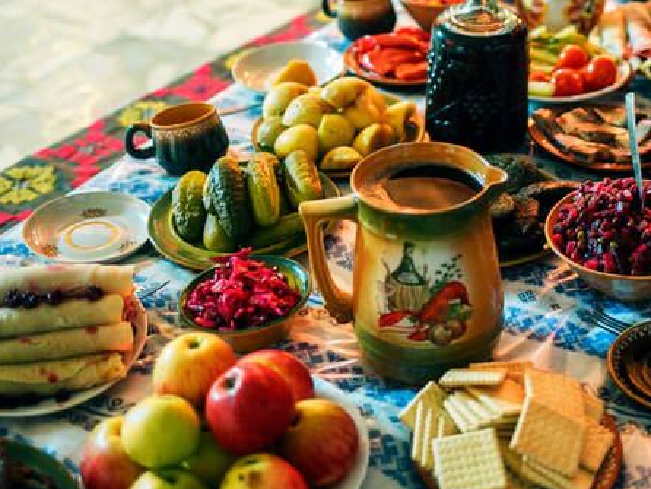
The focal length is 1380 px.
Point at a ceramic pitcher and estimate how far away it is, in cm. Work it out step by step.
Position in the image: (415, 259)
Edge pixels: (412, 145), (421, 381)
Size in pixels = sqrt((421 - 412)^2 + (381 - 145)^2) = 236 px
Physical size: about 20.8 cm
Distance = focal length * physical size / size in pixels = 1380 * 20.8 / 236 = 121.6 cm
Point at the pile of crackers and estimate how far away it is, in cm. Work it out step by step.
Position in the image: (508, 435)
Edge pixels: (400, 419), (612, 445)
Size in pixels = sqrt((612 - 400)^2 + (445 - 419)^2) = 214 px
Physical size: about 17.7 cm
Distance = focal length * physical size / size in pixels = 1380 * 17.7 / 214 = 114.1 cm
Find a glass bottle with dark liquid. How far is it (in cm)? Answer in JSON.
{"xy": [479, 64], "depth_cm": 152.0}
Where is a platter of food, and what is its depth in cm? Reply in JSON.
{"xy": [32, 340], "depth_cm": 123.8}
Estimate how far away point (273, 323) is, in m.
1.29
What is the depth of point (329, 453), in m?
1.11
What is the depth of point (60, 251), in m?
1.48
